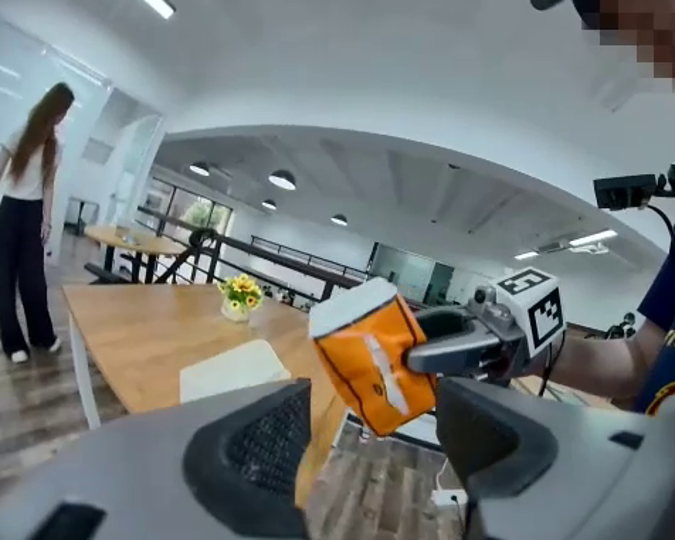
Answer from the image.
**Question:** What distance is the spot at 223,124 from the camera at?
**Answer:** The camera is 2.09 m from the spot at 223,124.

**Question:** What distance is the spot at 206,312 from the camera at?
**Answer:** The camera is 0.81 m from the spot at 206,312.

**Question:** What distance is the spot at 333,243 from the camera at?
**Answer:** The camera is 7.20 m from the spot at 333,243.

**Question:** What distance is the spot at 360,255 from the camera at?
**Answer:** The camera is 6.98 m from the spot at 360,255.

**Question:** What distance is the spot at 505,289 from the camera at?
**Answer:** The camera is 0.20 m from the spot at 505,289.

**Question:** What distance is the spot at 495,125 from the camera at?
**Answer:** The camera is 1.19 m from the spot at 495,125.

